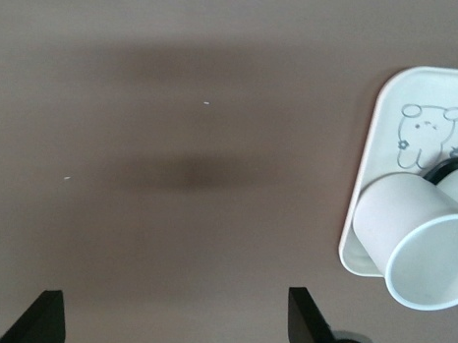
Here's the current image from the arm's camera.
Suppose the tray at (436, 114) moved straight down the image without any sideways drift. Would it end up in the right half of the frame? yes
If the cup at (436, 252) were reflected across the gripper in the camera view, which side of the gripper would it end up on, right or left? left
